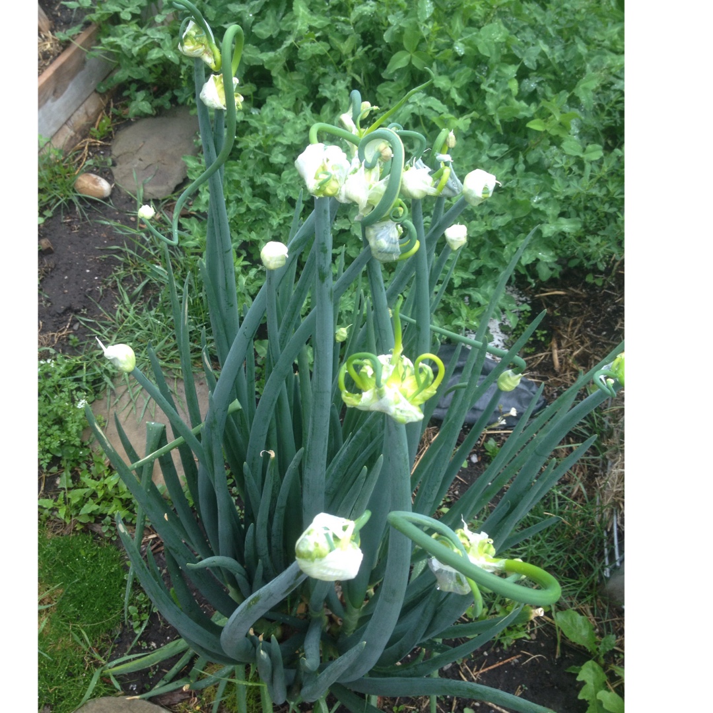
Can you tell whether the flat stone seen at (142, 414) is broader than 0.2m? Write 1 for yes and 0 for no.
1
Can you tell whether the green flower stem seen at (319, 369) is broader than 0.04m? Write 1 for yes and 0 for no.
0
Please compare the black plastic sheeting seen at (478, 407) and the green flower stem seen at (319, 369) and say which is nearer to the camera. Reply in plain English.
When the black plastic sheeting seen at (478, 407) and the green flower stem seen at (319, 369) are compared by distance to the camera, the closer is the green flower stem.
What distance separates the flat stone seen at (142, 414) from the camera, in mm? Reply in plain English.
The camera sees the flat stone seen at (142, 414) at a depth of 2020mm.
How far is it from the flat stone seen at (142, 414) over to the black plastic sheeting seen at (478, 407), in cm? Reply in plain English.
The Euclidean distance from the flat stone seen at (142, 414) to the black plastic sheeting seen at (478, 407) measures 73.4cm.
